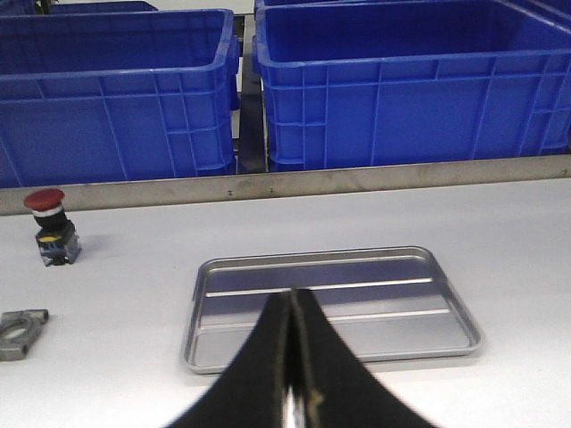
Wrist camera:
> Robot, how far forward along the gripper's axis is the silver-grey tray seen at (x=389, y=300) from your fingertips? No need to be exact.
237 mm
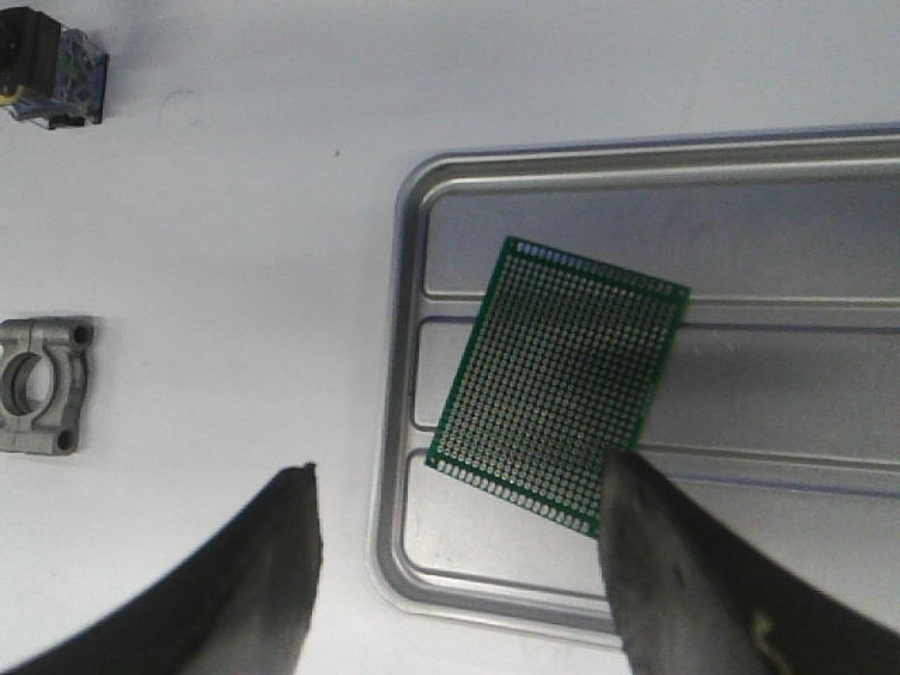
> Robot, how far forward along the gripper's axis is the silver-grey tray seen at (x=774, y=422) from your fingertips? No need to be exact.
74 mm
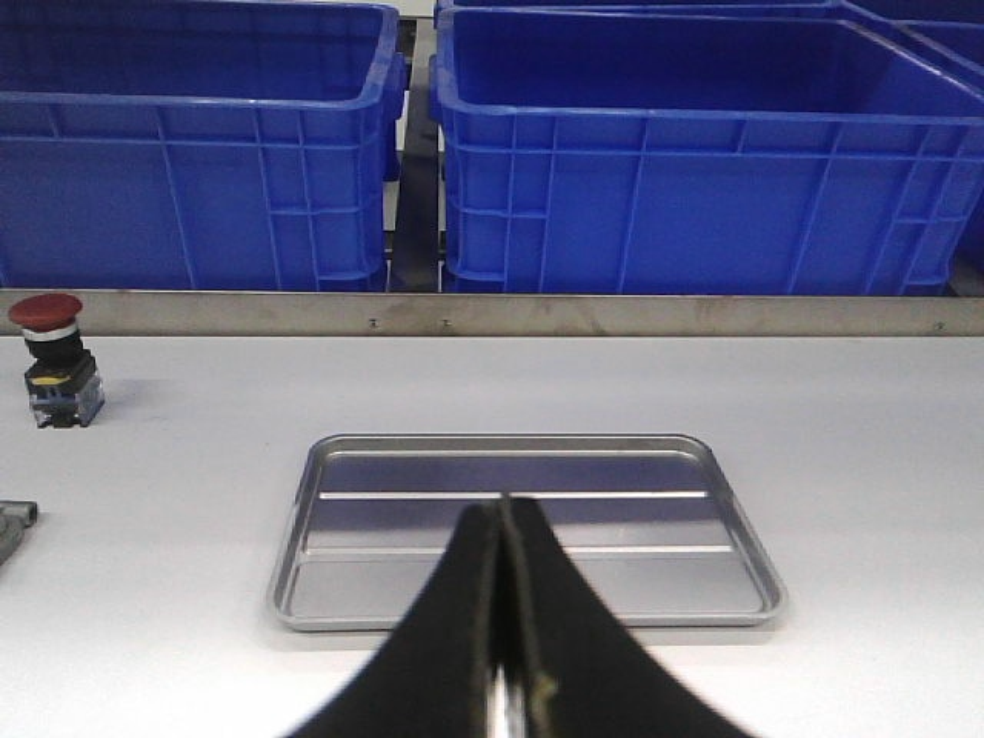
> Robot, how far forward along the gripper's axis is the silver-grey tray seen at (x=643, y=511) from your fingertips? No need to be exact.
251 mm
